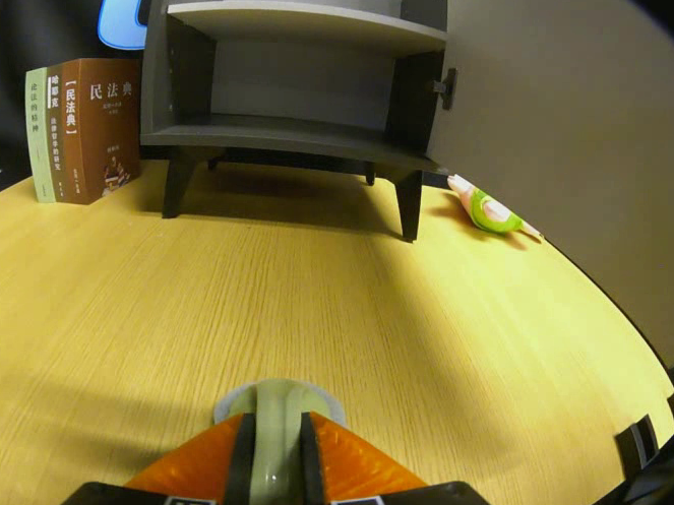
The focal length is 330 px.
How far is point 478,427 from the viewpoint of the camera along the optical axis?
7.67 inches

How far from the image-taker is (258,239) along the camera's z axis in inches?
14.71

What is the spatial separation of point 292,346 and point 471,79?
13.27 inches

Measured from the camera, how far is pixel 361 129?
1.761 feet

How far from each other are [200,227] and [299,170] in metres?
0.342

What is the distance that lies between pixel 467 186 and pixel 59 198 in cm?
69.6

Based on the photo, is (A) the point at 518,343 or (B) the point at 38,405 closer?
(B) the point at 38,405

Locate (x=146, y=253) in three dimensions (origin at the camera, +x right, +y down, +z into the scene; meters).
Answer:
(-0.203, -0.001, 0.307)

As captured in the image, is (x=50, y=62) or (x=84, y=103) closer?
(x=84, y=103)

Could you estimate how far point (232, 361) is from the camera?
0.213 metres

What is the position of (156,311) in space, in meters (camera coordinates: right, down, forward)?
(-0.150, 0.056, 0.238)

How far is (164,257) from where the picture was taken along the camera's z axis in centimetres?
30.6

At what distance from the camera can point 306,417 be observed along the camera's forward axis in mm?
134

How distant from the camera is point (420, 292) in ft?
1.110

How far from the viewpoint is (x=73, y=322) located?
0.199 m

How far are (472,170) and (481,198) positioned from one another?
245 millimetres

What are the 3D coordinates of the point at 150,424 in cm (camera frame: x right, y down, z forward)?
(-10.9, 12.1, 14.9)

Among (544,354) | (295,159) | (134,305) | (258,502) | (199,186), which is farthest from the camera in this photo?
(295,159)

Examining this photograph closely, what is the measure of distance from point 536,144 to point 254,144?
277 mm

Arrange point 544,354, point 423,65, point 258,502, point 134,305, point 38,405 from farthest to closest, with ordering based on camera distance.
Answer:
1. point 423,65
2. point 544,354
3. point 134,305
4. point 38,405
5. point 258,502

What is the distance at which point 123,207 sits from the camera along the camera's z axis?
0.394 metres

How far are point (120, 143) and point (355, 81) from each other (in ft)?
1.448
